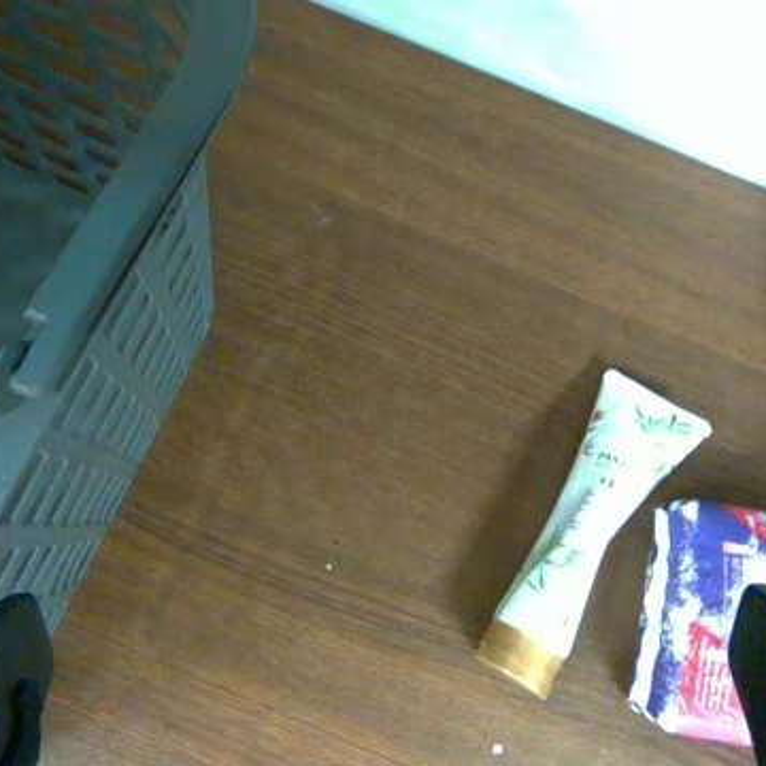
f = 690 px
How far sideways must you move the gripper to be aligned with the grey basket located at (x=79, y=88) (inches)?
6.3 in left
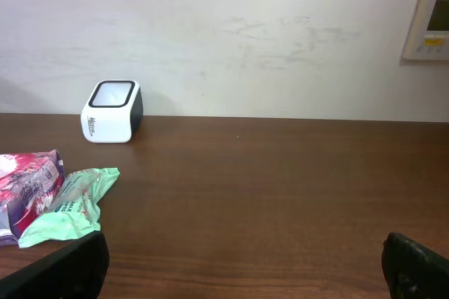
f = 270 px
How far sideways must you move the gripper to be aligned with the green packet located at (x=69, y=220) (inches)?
7.5 in left
